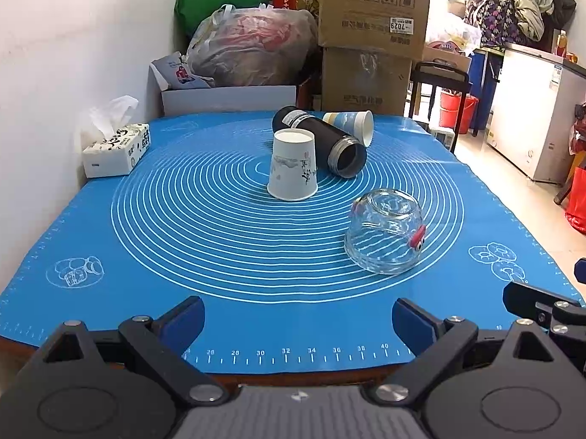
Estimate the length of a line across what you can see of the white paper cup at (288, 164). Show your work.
Actual size ~ 5.7 cm
Edge pixels: (270, 164), (315, 164)
Size in the image = 315 - 270 = 45 px
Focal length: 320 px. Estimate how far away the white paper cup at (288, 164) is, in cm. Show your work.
Depth = focal length * actual size / size in the image = 320 * 5.7 / 45 = 40.5 cm
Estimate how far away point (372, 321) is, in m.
0.253
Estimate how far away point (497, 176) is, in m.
1.639
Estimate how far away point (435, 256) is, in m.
0.322
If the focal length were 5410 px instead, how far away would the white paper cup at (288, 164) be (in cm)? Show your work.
Depth = focal length * actual size / size in the image = 5410 * 5.7 / 45 = 685.3 cm
